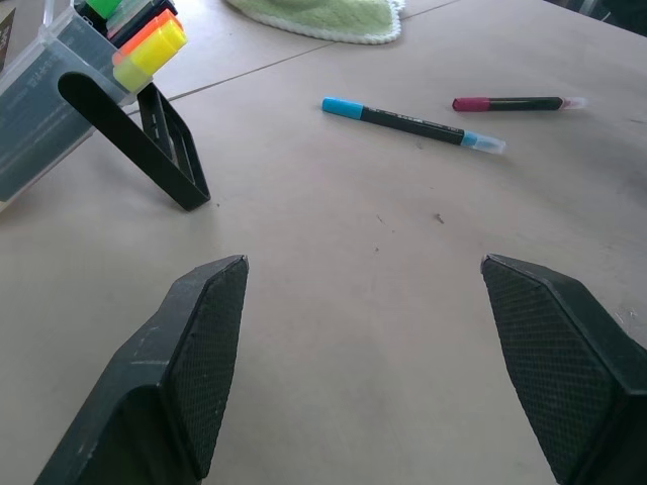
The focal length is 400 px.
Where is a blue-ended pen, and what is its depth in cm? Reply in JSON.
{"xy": [334, 105], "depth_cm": 29.5}
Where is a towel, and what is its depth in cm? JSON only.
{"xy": [340, 20], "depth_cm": 37.2}
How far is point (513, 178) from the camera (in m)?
0.276
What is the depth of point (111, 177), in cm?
22.3
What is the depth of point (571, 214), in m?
0.258
